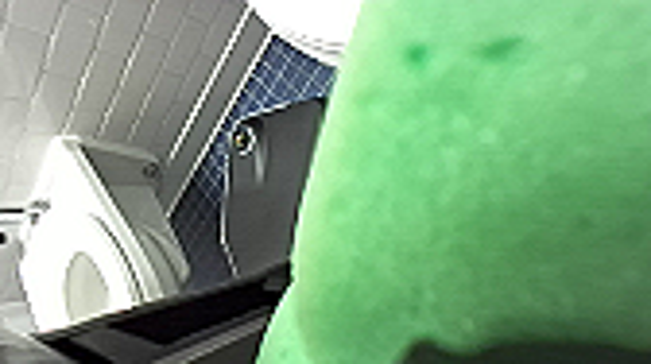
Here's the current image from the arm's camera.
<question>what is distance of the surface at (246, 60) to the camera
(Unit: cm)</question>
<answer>103.0 centimeters</answer>
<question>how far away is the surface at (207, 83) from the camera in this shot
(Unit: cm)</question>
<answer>100.3 centimeters</answer>
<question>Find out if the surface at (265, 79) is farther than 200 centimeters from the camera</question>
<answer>No</answer>
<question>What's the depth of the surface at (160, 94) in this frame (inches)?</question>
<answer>36.8 inches</answer>
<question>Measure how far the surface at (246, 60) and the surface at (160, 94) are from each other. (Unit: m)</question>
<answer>0.271 meters</answer>
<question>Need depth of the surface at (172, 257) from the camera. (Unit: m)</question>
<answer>0.849 meters</answer>
